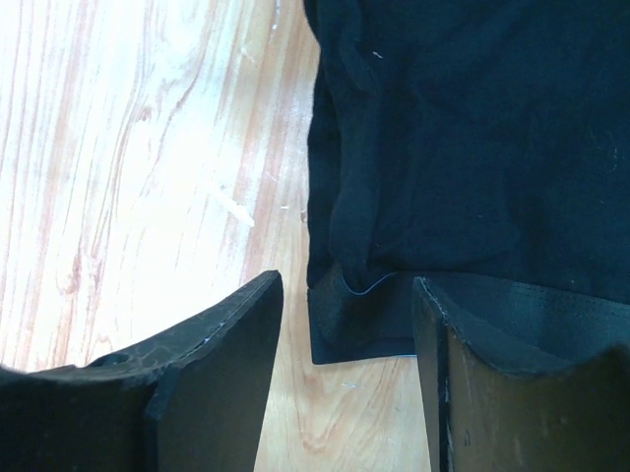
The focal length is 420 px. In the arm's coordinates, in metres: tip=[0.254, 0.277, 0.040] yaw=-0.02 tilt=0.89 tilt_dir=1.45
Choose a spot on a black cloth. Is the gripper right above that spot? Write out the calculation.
Black cloth: at (522, 130)
Where the gripper would land: (342, 278)
Error right in the image ≈ 0.076 m
Error up in the image ≈ 0.062 m
Image right, in the arm's axes = (cos(yaw), sin(yaw)) = (cos(-0.02), sin(-0.02)) = (1.000, -0.020)
Image up, in the arm's axes = (-sin(yaw), cos(yaw)) = (0.020, 1.000)
Move = error right · image right + error up · image up = 0.076 · (1.000, -0.020) + 0.062 · (0.020, 1.000) = (0.077, 0.060) m
Target = tip + move = (0.254, 0.277) + (0.077, 0.060) = (0.331, 0.337) m
Distance to move = √(0.077² + 0.060²) = 0.098 m
Lined up (within 0.02 m)? 0.098 ≥ 0.02, so no
